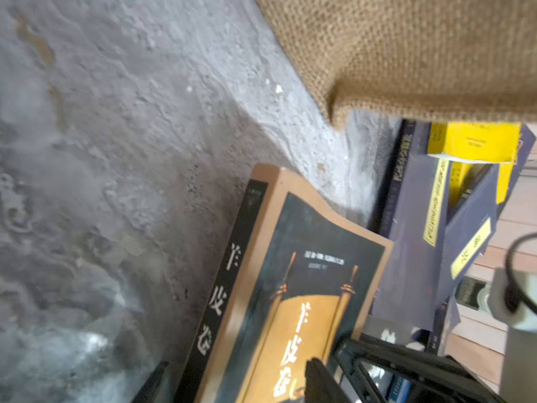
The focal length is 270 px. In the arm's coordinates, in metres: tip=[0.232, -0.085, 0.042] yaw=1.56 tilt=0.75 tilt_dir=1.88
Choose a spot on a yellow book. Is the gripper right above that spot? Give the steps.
Yellow book: pixel (464, 142)
Going straight down, the gripper lands at: (240, 370)
Error right in the picture ≈ 0.276 m
Error up in the picture ≈ 0.077 m
Picture right, in the arm's axes = (cos(yaw), sin(yaw)) = (cos(1.56), sin(1.56)) = (0.011, 1.000)
Picture up, in the arm's axes = (-sin(yaw), cos(yaw)) = (-1.000, 0.011)
Move = error right × picture right + error up × picture up = 0.276 × (0.011, 1.000) + 0.077 × (-1.000, 0.011) = (-0.074, 0.277) m
New position = tip + move = (0.232, -0.085) + (-0.074, 0.277) = (0.158, 0.192) m
Distance to move = √((-0.074)² + 0.277²) = 0.287 m
Lined up (within 0.02 m)? 0.287 ≥ 0.02, so no
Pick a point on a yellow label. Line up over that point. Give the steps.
Yellow label: pixel (485, 230)
Going straight down, the gripper lands at: (240, 370)
Error right in the picture ≈ 0.439 m
Error up in the picture ≈ -0.033 m (measured in the arm's xy plane; from this camera angle, the point appears above the landing spot)
Picture right, in the arm's axes = (cos(yaw), sin(yaw)) = (cos(1.56), sin(1.56)) = (0.011, 1.000)
Picture up, in the arm's axes = (-sin(yaw), cos(yaw)) = (-1.000, 0.011)
Move = error right × picture right + error up × picture up = 0.439 × (0.011, 1.000) + (-0.033) × (-1.000, 0.011) = (0.038, 0.439) m
New position = tip + move = (0.232, -0.085) + (0.038, 0.439) = (0.270, 0.354) m
Distance to move = √(0.038² + 0.439²) = 0.441 m
Lined up before moving (within 0.02 m)? 0.441 ≥ 0.02, so no
